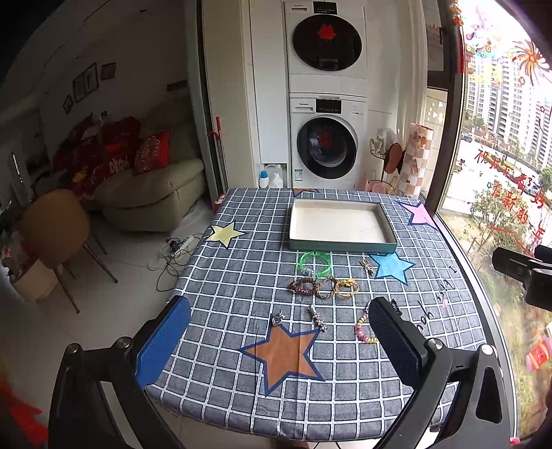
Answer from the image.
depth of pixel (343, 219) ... 64.4 centimetres
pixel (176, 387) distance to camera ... 28.4 centimetres
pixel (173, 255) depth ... 133.6 centimetres
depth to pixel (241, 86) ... 110.3 centimetres
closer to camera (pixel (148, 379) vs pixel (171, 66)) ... Pixel (148, 379)
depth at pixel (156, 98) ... 176.6 centimetres
